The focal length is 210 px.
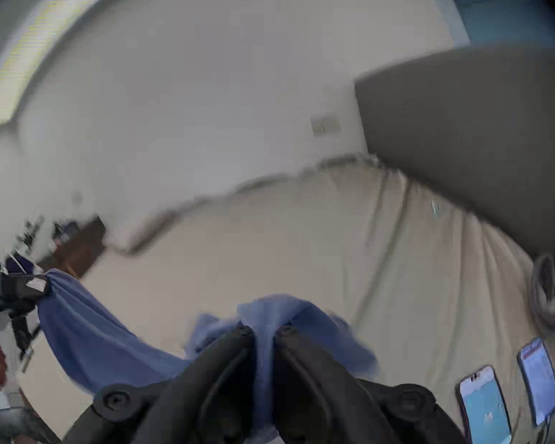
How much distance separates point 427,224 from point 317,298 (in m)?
0.405

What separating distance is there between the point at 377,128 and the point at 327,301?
3.359ft

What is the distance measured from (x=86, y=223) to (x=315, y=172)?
2.015 metres

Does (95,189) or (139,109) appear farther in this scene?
(95,189)

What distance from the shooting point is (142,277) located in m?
0.708

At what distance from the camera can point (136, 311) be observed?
52.1 cm

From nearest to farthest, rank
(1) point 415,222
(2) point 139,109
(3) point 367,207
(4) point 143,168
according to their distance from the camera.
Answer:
(1) point 415,222 → (3) point 367,207 → (2) point 139,109 → (4) point 143,168

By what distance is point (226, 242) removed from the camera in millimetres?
761

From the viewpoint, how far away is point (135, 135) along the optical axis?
3.765 ft

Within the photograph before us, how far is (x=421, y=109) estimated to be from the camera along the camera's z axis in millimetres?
575

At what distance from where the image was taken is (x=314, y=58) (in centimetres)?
99.8

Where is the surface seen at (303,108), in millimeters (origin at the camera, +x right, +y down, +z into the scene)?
(167, -705, 1157)

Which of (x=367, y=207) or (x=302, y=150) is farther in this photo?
(x=302, y=150)

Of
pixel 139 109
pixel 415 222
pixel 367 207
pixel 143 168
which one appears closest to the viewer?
pixel 415 222

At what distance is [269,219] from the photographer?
83.0 cm

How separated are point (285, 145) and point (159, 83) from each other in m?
0.954

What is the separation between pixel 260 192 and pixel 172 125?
754 mm

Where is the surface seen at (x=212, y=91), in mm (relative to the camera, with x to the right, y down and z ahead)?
(-388, -821, 1073)

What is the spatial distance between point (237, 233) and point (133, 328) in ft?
1.694

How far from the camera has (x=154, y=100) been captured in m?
1.054

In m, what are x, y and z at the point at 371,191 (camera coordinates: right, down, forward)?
(0.388, -0.128, 0.785)

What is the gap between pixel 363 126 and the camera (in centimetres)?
116.4
